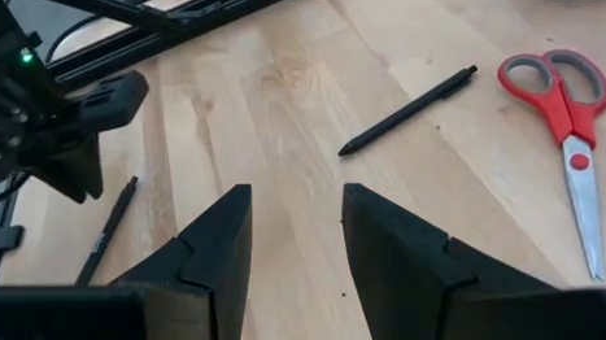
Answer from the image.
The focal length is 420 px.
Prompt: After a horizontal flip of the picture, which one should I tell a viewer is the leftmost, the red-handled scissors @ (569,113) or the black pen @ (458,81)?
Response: The red-handled scissors.

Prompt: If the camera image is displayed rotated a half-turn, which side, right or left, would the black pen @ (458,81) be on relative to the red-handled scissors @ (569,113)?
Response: Right.

